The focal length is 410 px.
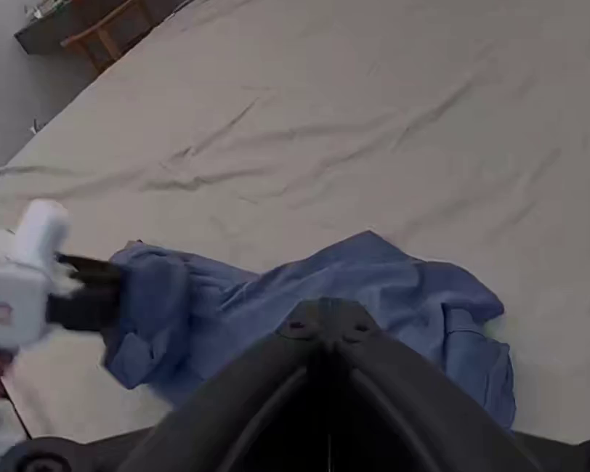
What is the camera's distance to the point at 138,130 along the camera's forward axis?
29.59 inches

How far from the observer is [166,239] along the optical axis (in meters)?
0.511

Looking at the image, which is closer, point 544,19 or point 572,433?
point 572,433

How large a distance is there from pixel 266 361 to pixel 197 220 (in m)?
0.440

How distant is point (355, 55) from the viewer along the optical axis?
0.603 metres

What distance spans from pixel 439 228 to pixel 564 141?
0.532 feet

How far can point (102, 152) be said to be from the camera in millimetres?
767

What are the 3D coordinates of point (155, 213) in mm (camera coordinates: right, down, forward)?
(-193, -25, 554)

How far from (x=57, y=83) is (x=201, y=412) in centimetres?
253.7

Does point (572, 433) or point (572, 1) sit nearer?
point (572, 433)

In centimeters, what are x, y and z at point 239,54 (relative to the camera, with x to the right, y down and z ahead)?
(-12.0, -36.8, 78.9)

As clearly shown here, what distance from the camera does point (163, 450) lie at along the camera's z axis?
63 millimetres

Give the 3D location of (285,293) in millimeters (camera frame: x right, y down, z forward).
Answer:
(-9, 50, 361)

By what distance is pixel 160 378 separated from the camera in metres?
0.365

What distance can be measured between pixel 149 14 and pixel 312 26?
1.250m

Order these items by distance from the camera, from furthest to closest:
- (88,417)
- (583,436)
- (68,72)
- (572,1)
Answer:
(68,72)
(572,1)
(88,417)
(583,436)

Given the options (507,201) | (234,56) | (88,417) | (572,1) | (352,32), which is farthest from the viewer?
(234,56)

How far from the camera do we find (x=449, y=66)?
0.492 m

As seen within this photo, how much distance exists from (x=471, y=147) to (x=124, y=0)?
1.576m

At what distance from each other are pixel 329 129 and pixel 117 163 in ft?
1.356

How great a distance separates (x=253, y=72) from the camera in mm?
710

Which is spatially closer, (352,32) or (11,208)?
(352,32)

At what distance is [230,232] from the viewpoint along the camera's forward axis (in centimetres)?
47.3
